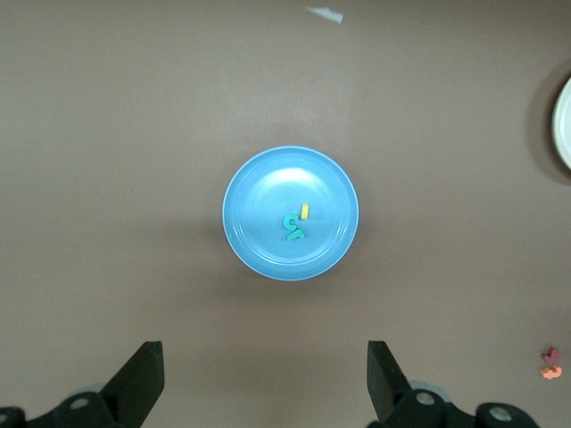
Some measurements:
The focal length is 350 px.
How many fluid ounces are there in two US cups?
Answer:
16 fluid ounces
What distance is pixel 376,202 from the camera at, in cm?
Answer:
52.5
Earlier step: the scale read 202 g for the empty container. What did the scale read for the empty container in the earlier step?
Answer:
202 g
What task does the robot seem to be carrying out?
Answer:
Moving small pieces onto or off a plate
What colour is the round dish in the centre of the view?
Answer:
Blue
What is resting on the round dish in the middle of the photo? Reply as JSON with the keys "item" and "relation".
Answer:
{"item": "small letter-like pieces", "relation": "on"}
